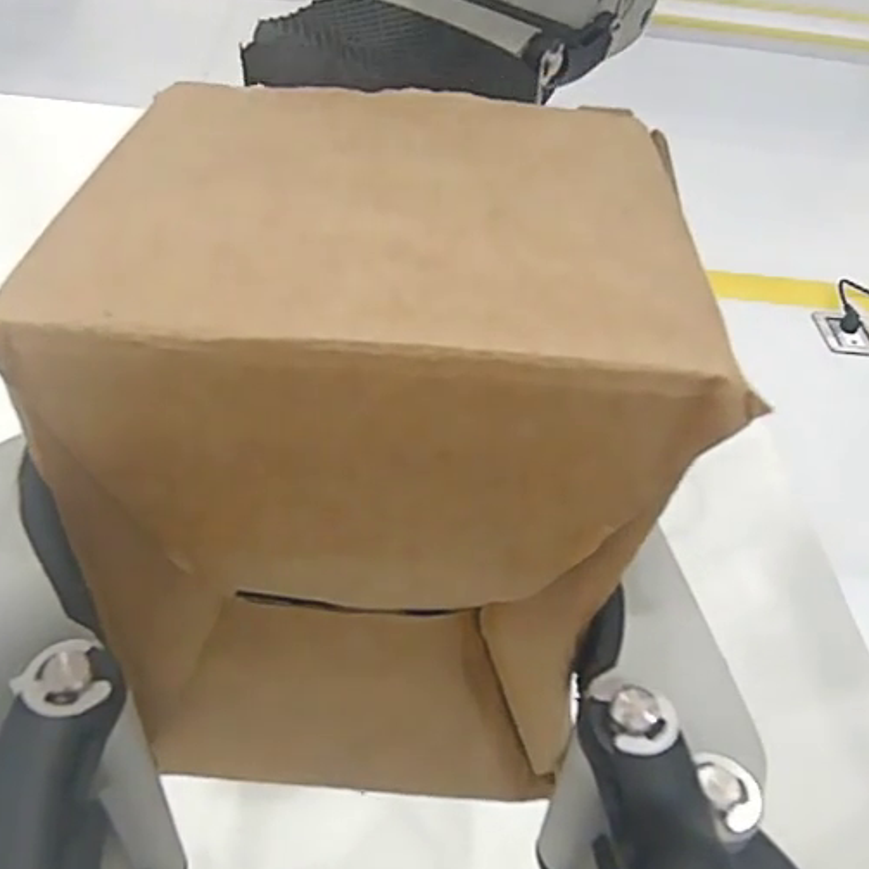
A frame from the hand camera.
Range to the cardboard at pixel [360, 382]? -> 8.1cm.
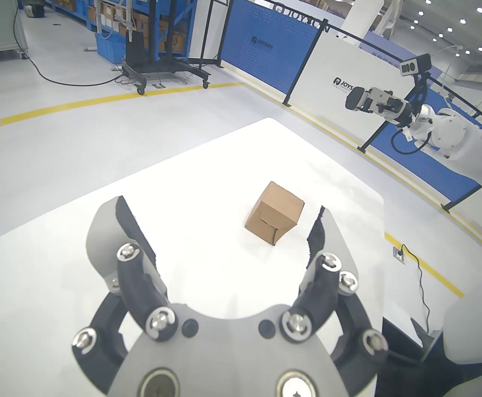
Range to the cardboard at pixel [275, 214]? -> 33.2cm.
